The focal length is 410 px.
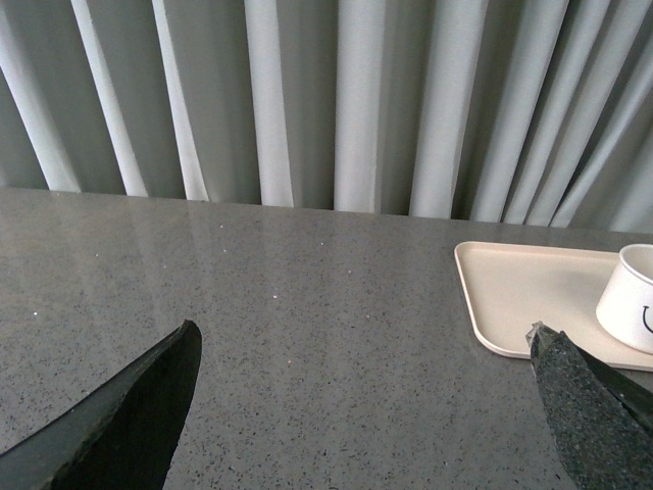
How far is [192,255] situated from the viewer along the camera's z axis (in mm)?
577

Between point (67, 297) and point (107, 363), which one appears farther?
point (67, 297)

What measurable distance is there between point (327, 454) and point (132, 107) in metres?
0.597

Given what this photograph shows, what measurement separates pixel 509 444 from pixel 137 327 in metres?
0.387

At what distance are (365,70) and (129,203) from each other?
18.27 inches

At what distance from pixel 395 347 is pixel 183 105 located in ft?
1.529

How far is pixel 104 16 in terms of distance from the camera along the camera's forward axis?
567 mm

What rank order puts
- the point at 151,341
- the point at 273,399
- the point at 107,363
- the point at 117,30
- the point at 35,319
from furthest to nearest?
the point at 117,30, the point at 35,319, the point at 151,341, the point at 107,363, the point at 273,399

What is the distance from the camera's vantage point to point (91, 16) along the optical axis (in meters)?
0.556

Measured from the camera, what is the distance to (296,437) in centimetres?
33.8

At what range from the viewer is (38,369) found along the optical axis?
39.6 centimetres

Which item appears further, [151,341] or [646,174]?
[646,174]

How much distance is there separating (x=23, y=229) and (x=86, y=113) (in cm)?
22.0

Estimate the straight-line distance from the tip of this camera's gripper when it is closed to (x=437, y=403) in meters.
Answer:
0.306

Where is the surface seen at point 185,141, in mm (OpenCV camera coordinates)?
(-225, -176, 651)

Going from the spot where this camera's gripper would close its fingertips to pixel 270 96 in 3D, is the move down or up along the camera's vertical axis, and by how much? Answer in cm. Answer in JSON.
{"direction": "up", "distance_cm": 24.9}

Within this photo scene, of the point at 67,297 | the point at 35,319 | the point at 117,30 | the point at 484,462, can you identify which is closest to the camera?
the point at 484,462

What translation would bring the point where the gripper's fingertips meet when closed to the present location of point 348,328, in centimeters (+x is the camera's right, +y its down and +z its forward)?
(1.6, 6.4, 35.0)

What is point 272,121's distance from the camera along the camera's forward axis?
0.622 meters

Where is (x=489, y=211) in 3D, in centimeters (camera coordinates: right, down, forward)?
(27.3, -6.6, 67.8)

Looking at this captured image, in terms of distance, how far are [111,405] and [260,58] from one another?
22.98 inches

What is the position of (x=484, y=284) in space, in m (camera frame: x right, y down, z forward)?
(0.206, 0.043, 0.527)

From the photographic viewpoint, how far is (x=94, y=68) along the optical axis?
1.977ft

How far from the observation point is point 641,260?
426 millimetres

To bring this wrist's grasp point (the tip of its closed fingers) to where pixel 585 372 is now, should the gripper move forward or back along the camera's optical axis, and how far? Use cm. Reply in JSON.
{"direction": "back", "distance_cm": 2.1}

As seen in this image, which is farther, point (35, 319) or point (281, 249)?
point (281, 249)

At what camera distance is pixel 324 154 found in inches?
27.08
